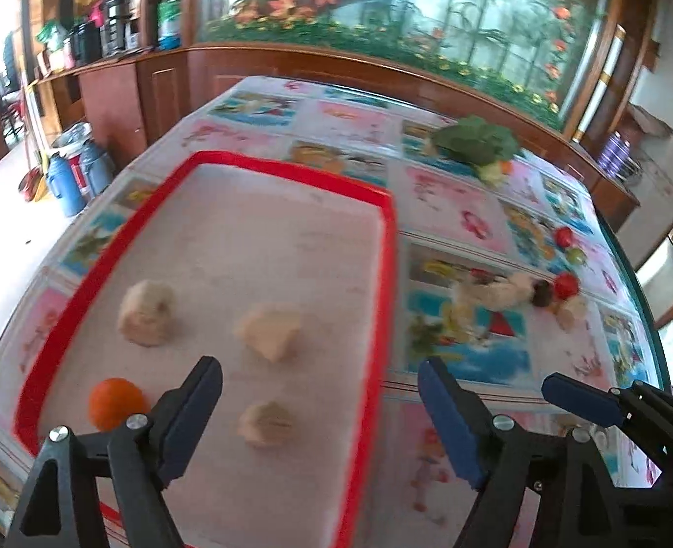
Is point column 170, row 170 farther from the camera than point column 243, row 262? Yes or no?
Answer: yes
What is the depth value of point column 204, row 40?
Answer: 92.6 centimetres
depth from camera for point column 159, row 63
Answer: 88.8 centimetres
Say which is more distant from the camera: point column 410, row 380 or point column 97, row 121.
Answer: point column 97, row 121
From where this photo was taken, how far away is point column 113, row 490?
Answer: 10.0 centimetres
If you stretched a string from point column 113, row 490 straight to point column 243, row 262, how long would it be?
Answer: 18.7 centimetres
